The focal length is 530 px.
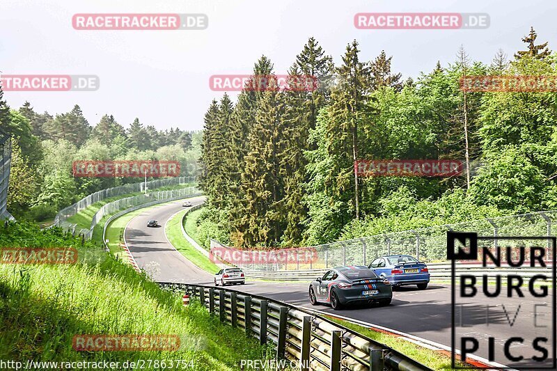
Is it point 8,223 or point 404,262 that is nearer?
point 8,223

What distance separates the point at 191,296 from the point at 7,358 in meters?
18.0

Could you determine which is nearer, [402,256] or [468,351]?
[468,351]

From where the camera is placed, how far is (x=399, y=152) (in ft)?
179

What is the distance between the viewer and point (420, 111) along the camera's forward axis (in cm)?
5362

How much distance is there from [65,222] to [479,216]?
49.7 m

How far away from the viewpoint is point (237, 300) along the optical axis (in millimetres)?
14883

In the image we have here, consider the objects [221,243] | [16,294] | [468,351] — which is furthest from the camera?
[221,243]

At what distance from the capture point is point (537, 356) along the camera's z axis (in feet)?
28.0

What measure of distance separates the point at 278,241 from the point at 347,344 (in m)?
52.3

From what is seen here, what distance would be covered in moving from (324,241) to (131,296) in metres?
41.8

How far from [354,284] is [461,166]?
37651 mm

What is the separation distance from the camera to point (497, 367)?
8.00m

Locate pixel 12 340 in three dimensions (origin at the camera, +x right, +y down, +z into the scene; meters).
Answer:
(-3.33, 1.94, 6.59)

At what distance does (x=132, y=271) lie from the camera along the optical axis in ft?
54.0

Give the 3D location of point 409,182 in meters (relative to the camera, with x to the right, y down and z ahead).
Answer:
(12.97, -0.28, 51.91)

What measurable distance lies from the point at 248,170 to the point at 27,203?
2348cm

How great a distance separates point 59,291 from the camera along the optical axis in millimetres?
8398

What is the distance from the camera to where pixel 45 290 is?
848 centimetres

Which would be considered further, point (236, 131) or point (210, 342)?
point (236, 131)

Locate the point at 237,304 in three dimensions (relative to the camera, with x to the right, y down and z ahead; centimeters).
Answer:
(-115, 335, 1478)

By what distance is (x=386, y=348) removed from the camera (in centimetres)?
626

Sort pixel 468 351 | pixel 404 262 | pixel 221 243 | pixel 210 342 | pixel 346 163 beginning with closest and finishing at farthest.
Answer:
pixel 468 351
pixel 210 342
pixel 404 262
pixel 346 163
pixel 221 243
